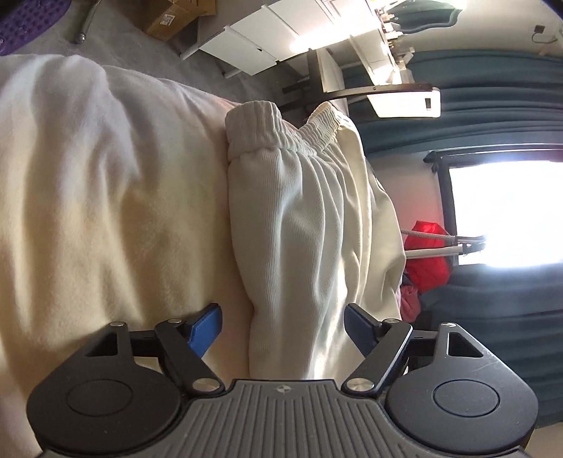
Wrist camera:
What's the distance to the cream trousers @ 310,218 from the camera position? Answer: About 214 mm.
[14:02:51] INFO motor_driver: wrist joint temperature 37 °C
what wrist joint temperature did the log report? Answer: the log reported a wrist joint temperature of 37 °C.
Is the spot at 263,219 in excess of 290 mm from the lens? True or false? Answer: false
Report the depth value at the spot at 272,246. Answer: Close to 185 mm.
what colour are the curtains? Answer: they're a dark blue-grey.
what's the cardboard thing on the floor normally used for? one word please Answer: storage
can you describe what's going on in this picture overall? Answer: a tilted view shows a pale garment lying on a light cloth-covered surface, with dark gripper parts along the bottom edge. behind it there's a room with dark curtains, a bright window, some white furniture and a cardboard box on the floor.
